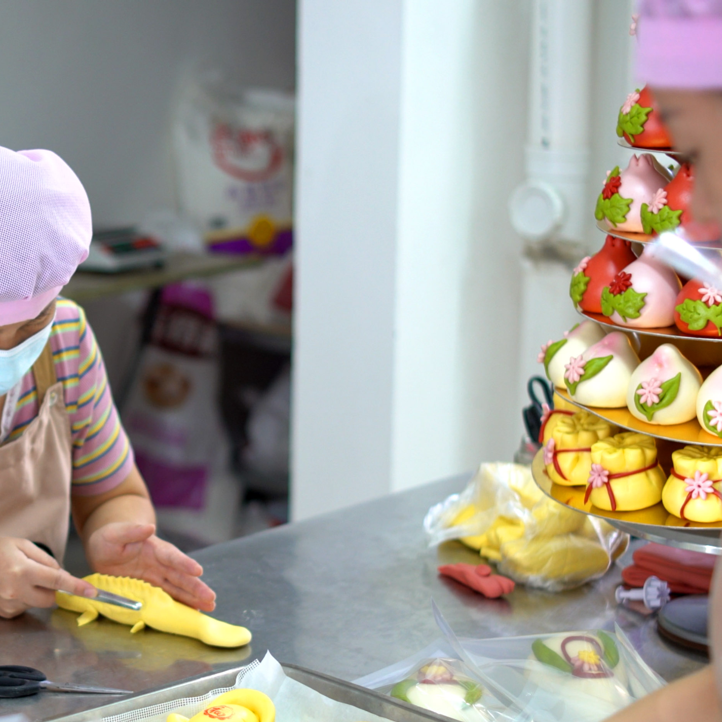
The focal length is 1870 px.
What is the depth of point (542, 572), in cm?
244.5
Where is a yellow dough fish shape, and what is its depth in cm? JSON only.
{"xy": [153, 611], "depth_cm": 228.0}
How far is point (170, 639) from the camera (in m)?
2.267
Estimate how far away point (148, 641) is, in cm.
226.7
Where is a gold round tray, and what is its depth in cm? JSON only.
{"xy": [690, 430], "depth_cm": 223.1}
